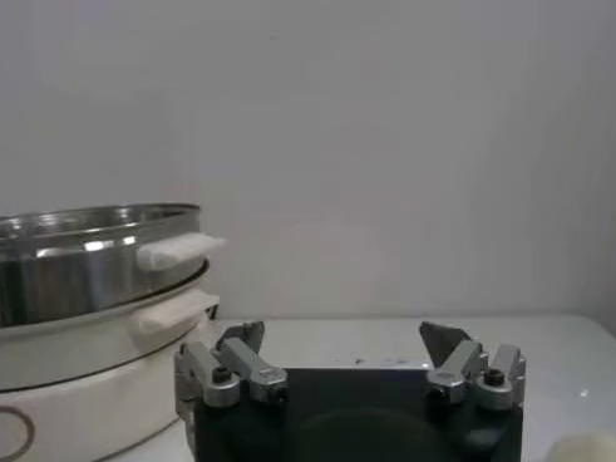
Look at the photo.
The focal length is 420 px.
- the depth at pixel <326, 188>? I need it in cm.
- I'd estimate 67 centimeters.
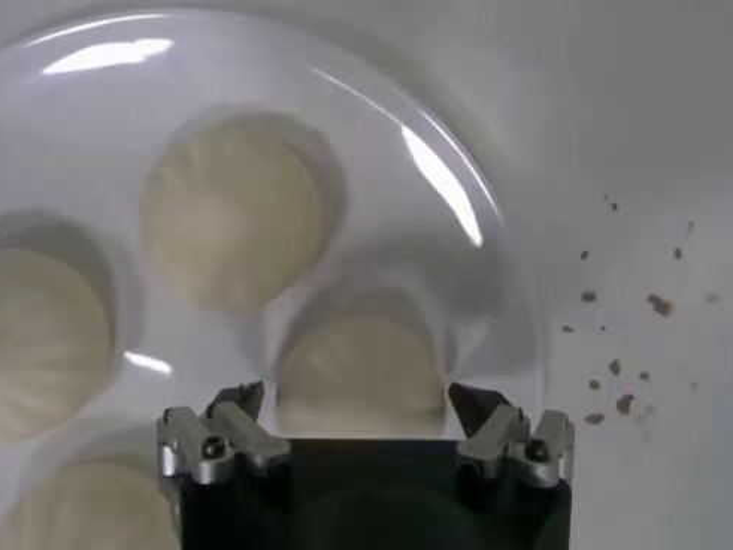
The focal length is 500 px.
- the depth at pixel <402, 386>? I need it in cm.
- I'd estimate 23 centimeters.
